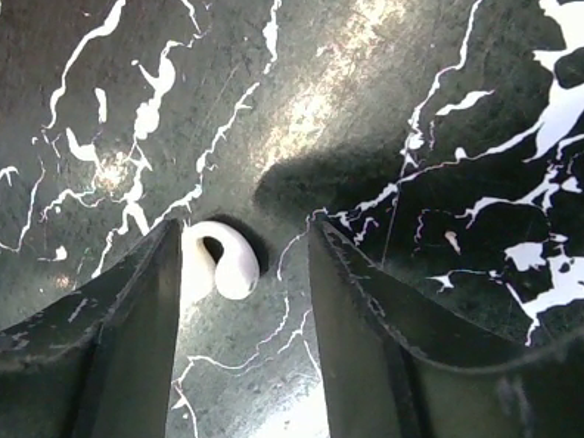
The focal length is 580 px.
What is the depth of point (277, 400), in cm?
17.7
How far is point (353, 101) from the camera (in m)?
0.138
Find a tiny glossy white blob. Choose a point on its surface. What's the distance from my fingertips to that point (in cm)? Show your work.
Where the fingertips would meet: pixel (240, 229), depth ≈ 14.9 cm
Tiny glossy white blob: pixel (233, 276), depth ≈ 16.4 cm
Forward = object depth - fingertip depth = 16.4 - 14.9 = 1.5 cm
Right of the fingertips ≈ -0.2 cm
Down from the fingertips ≈ 1.5 cm
Straight-line distance = √(forward² + right² + down²) = √(1.5² + (-0.2)² + 1.5²) = 2.1 cm
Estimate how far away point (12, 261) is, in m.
0.242
